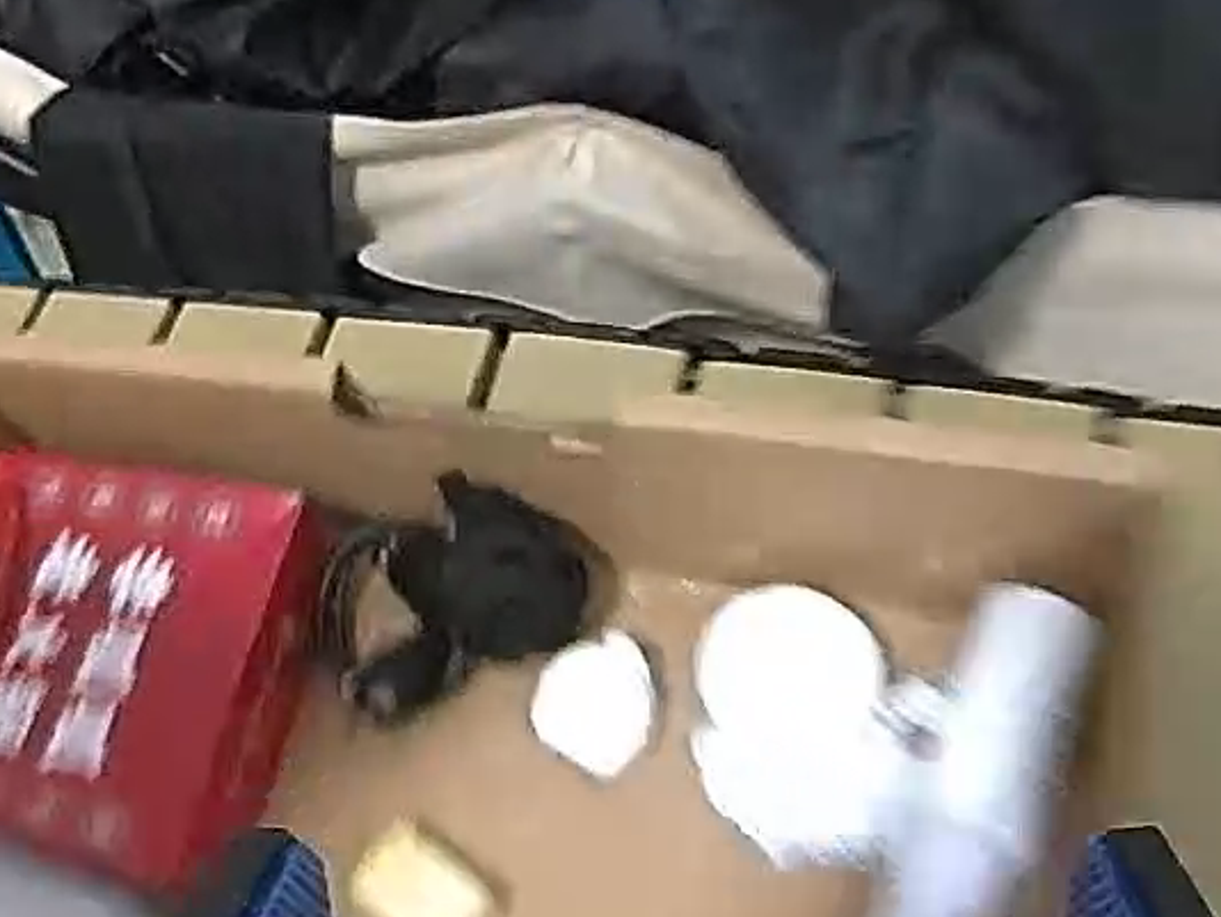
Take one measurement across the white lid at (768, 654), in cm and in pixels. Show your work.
Physical size ≈ 4.4 cm
Endpoints: (696, 654), (883, 654)
Size in the image = 883 - 696 = 187 px
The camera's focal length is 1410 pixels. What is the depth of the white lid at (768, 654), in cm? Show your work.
Depth = focal length · physical size / size in the image = 1410 · 4.4 / 187 = 33.2 cm
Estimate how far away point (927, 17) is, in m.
0.349
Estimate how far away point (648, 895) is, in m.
0.316
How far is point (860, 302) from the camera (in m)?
0.364
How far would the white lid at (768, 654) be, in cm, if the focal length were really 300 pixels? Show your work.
Depth = focal length · physical size / size in the image = 300 · 4.4 / 187 = 7.1 cm
